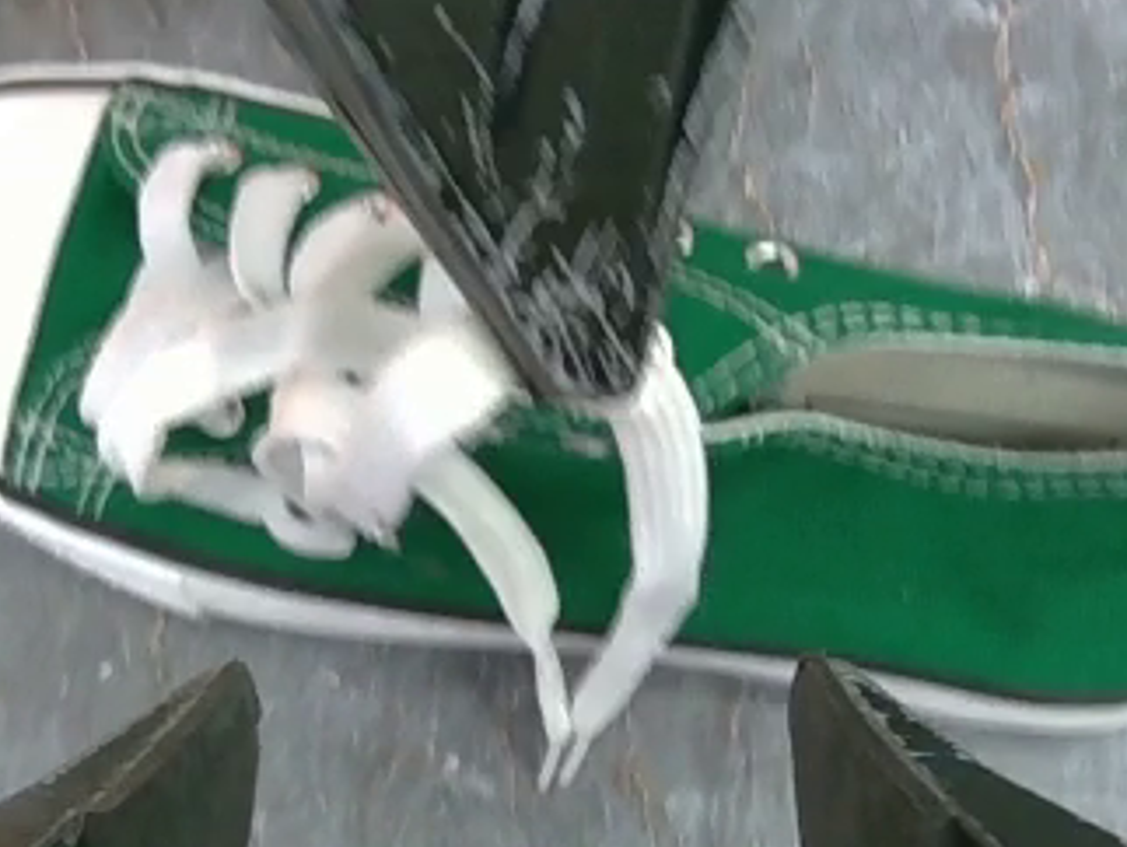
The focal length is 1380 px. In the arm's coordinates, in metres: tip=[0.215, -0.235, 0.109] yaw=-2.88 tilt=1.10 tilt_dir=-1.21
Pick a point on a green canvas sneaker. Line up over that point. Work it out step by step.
Green canvas sneaker: pixel (134, 292)
Spot straight below the gripper: (641, 743)
Offset right in the image: about -0.077 m
Offset up in the image: about 0.073 m
Image right, in the arm's axes = (cos(yaw), sin(yaw)) = (cos(-2.88), sin(-2.88)) = (-0.966, -0.259)
Image up, in the arm's axes = (-sin(yaw), cos(yaw)) = (0.259, -0.966)
Move = offset right * image right + offset up * image up = -0.077 * (-0.966, -0.259) + 0.073 * (0.259, -0.966) = (0.093, -0.051) m
New position = tip + move = (0.215, -0.235) + (0.093, -0.051) = (0.308, -0.286) m
Length of the move = sqrt(0.093^2 + (-0.051)^2) = 0.106 m
Lined up to begin with (within 0.02 m)? 0.106 >= 0.02, so no
